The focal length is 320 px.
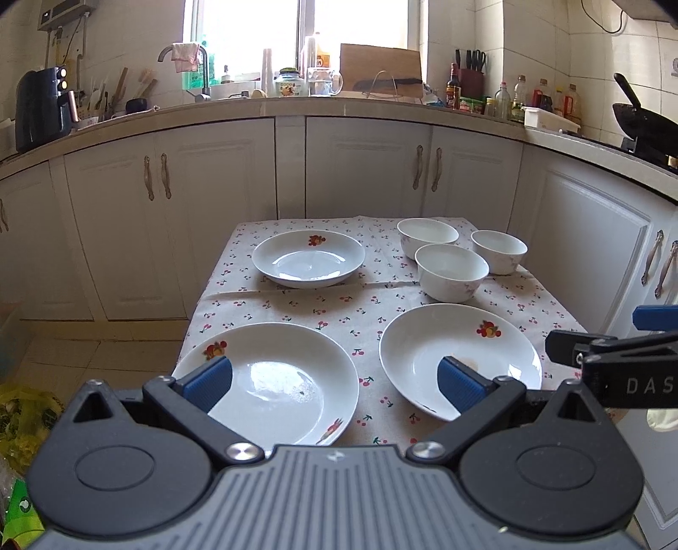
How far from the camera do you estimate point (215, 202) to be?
34.71 inches

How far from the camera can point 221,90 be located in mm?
1071

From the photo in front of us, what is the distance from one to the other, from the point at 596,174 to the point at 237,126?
3.309ft

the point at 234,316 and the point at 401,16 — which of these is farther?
the point at 401,16

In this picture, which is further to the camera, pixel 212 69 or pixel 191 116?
pixel 212 69

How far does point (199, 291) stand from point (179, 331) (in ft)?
0.687

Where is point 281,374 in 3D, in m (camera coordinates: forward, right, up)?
(0.313, -0.056, -0.092)

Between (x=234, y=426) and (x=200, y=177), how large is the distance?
2.592 ft

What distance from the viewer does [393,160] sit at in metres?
0.895

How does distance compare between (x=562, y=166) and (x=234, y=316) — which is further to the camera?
(x=562, y=166)

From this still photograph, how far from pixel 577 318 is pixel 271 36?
1599 mm

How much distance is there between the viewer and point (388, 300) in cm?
44.1

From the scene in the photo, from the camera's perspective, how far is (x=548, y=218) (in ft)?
2.768

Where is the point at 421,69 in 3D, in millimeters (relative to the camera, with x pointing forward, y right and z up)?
(1096, 367, 929)

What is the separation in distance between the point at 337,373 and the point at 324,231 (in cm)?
32.9

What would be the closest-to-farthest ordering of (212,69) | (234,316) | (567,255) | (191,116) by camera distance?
1. (234,316)
2. (191,116)
3. (567,255)
4. (212,69)

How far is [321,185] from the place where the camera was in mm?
907

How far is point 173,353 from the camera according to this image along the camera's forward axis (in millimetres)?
1069

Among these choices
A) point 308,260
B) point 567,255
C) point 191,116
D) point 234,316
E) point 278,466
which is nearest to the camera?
point 278,466

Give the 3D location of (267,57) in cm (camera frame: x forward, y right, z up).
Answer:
(99.8, -27.3, 90.4)

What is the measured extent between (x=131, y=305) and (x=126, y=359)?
0.711 ft

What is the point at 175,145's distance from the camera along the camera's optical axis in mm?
765

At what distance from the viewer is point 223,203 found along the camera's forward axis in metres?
0.889
